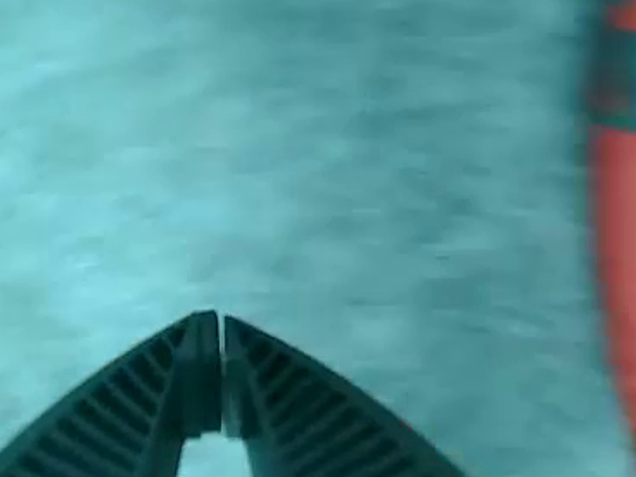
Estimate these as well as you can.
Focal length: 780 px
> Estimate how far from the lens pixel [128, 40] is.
19.0 cm
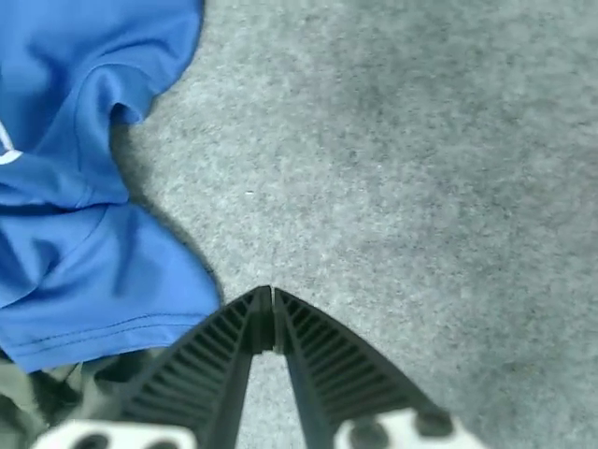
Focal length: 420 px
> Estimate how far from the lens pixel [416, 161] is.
22.7 cm
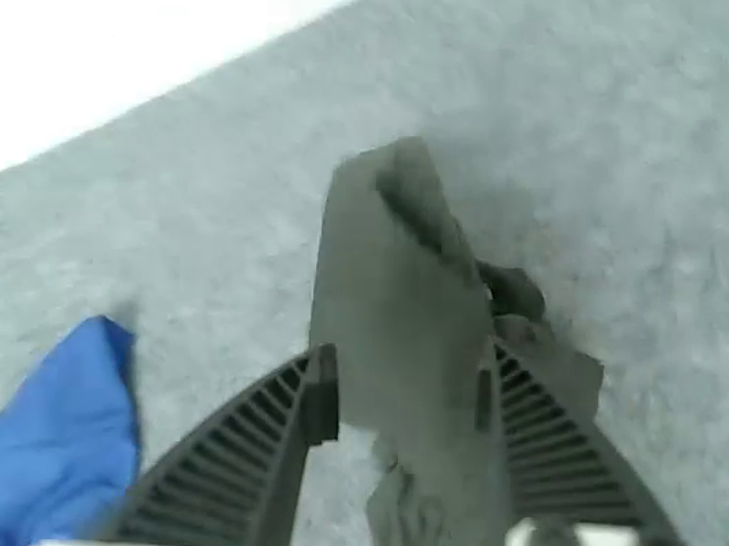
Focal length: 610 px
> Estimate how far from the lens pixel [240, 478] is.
9.3 cm
